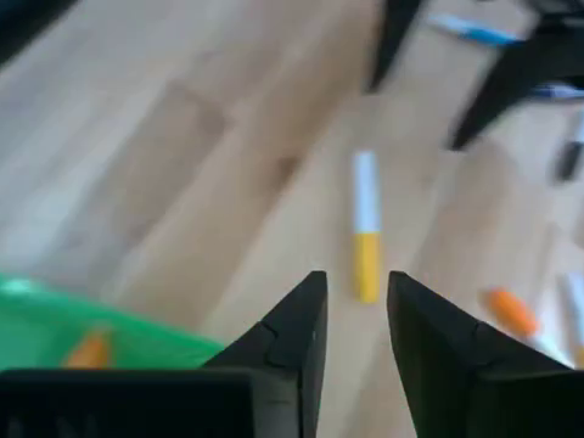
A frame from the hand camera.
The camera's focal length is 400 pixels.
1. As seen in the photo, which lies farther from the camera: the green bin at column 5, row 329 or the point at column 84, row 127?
the point at column 84, row 127
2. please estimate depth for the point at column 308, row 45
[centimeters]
approximately 24.4 cm
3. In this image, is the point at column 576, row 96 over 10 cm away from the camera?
yes
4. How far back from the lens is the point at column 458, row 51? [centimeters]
approximately 28.7 cm
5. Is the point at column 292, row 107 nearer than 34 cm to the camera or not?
yes
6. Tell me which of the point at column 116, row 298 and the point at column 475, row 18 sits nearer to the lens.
the point at column 116, row 298
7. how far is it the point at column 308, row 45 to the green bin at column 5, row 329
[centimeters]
approximately 21.1 cm
